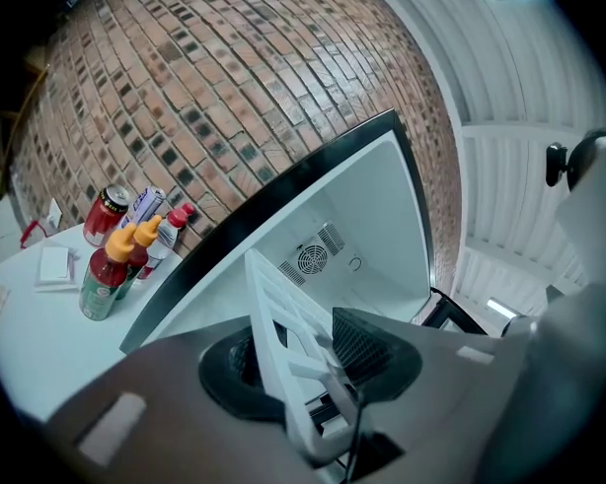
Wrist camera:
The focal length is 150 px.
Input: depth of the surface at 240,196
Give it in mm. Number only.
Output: 401
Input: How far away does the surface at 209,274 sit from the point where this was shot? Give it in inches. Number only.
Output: 4.4
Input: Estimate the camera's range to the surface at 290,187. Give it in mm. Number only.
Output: 113
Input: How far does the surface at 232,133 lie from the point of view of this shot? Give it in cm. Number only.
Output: 33.3
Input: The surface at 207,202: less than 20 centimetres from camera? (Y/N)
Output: N.
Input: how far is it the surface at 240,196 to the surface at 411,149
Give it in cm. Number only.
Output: 40.7
